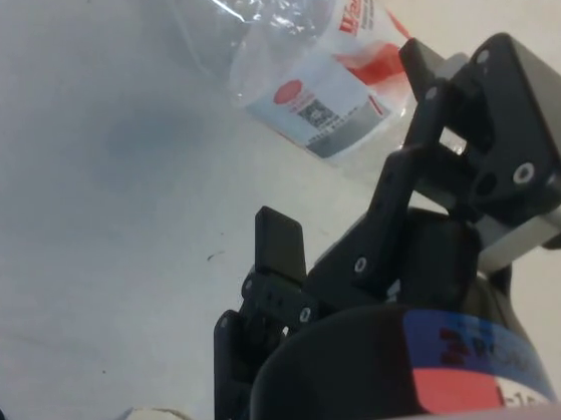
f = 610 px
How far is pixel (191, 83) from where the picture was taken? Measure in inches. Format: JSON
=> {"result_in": 12.2}
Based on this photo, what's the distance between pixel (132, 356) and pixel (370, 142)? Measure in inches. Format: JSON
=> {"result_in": 14.2}
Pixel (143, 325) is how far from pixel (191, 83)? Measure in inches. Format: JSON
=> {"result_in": 10.0}
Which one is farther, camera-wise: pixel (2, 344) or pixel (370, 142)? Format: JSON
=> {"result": "pixel (2, 344)"}
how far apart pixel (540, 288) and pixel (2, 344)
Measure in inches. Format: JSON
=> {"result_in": 17.2}
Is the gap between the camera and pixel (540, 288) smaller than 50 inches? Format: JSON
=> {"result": true}
